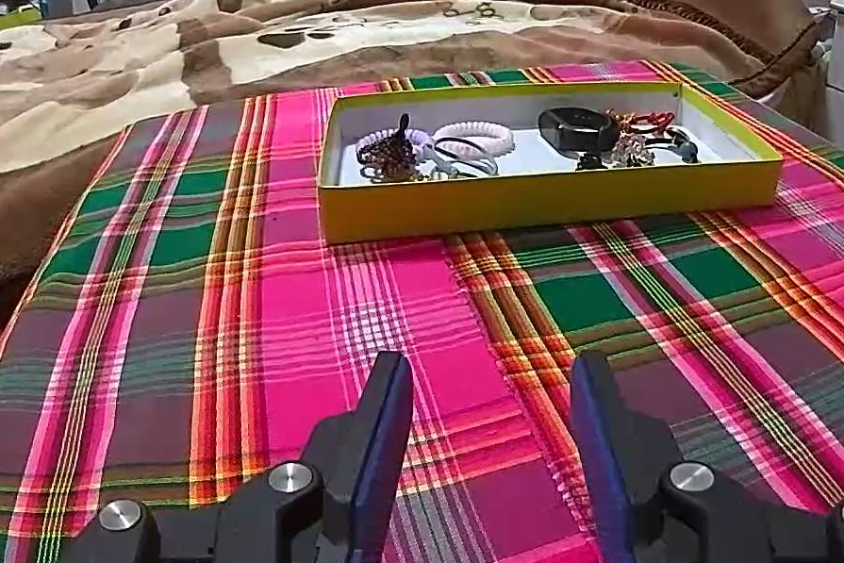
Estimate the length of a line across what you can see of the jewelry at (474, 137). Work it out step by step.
Real size: about 6.0 cm
Edge pixels: (434, 133), (514, 141)
Apparent size = sqrt((514 - 434)^2 + (141 - 133)^2) = 80 px
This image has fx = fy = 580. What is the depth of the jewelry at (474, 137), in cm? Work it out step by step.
Depth = focal length * real size / apparent size = 580 * 6.0 / 80 = 43.5 cm
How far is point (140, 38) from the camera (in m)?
0.936
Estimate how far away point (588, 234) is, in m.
0.316
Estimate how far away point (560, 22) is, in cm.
104.9
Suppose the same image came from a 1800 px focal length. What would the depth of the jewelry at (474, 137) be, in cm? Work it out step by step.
Depth = focal length * real size / apparent size = 1800 * 6.0 / 80 = 135.0 cm
